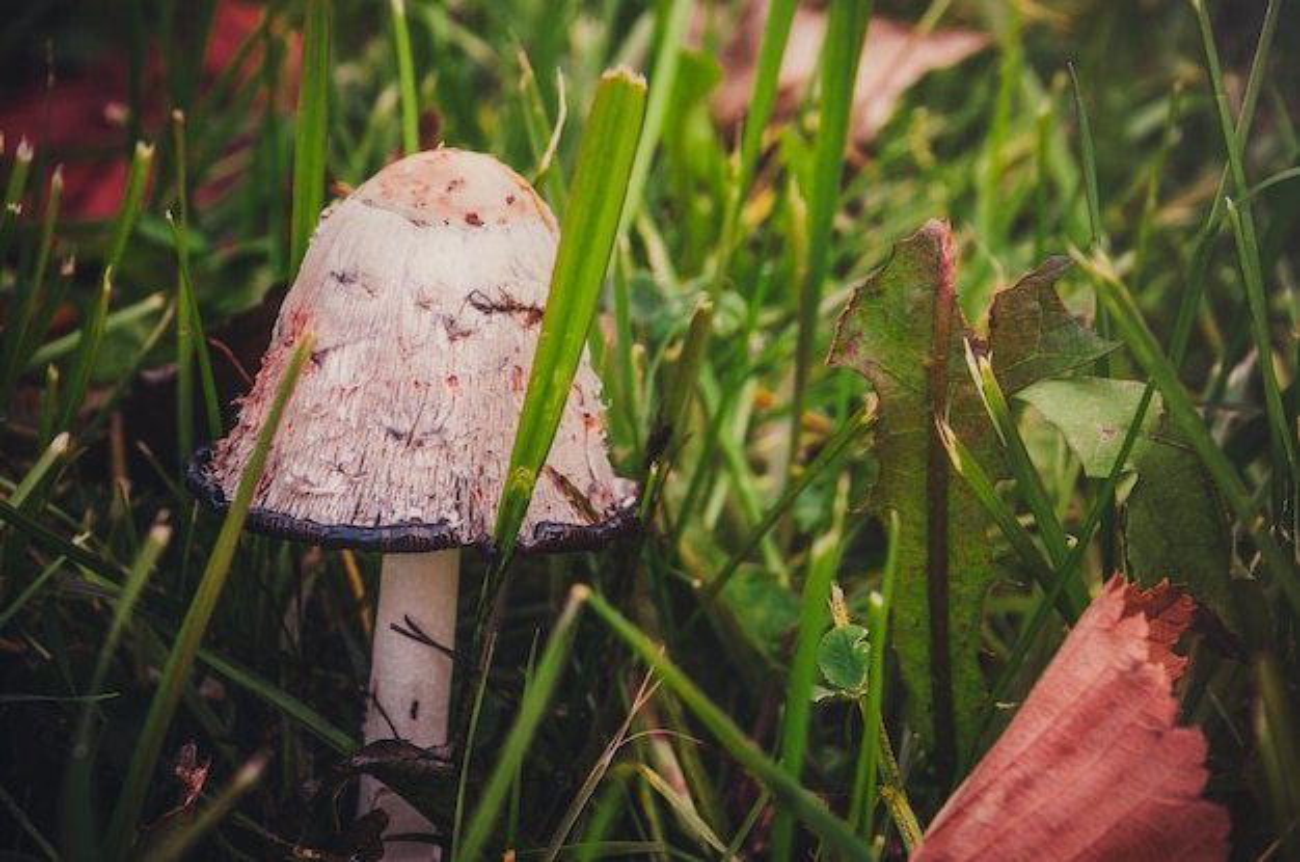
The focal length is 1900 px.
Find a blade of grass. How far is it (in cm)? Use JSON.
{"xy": [572, 285], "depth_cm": 22.7}
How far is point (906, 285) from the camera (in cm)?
25.4
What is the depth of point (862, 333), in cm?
25.5
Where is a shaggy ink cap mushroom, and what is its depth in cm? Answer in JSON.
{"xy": [420, 374], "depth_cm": 23.5}
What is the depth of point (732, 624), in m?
0.289
